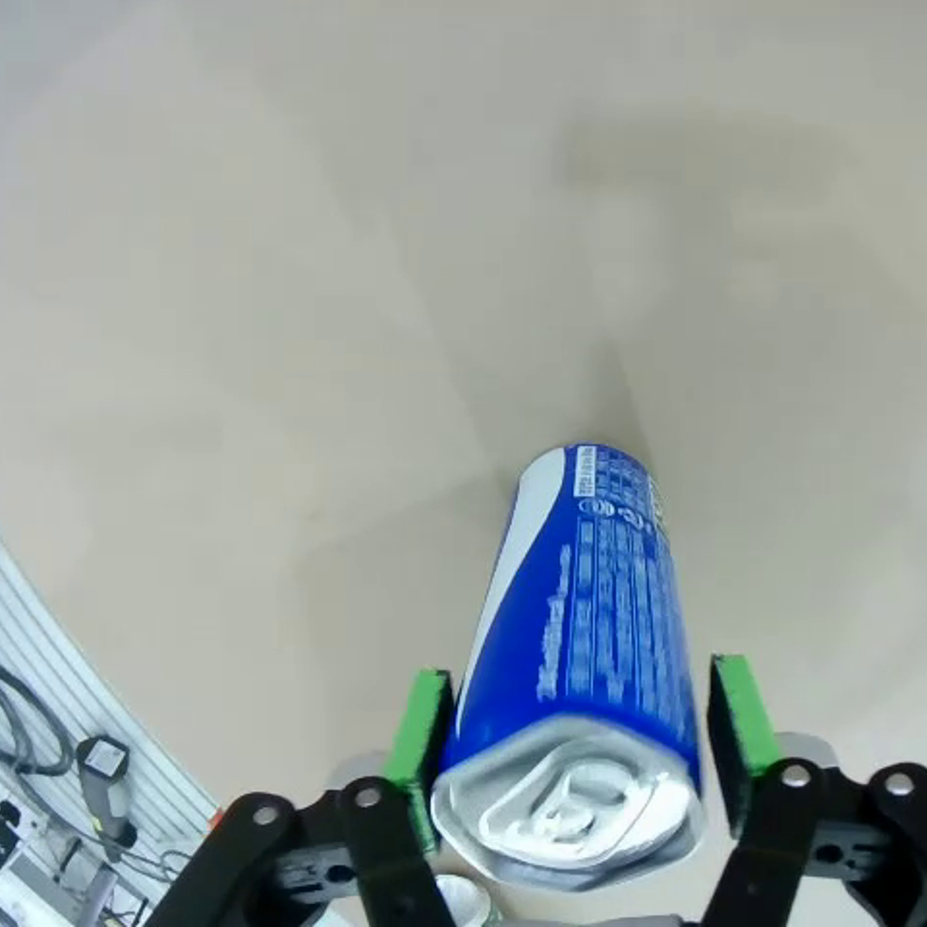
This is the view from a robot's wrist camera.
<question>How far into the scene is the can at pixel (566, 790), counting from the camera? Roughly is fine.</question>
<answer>11 cm</answer>
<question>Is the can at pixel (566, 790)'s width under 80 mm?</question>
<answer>Yep</answer>
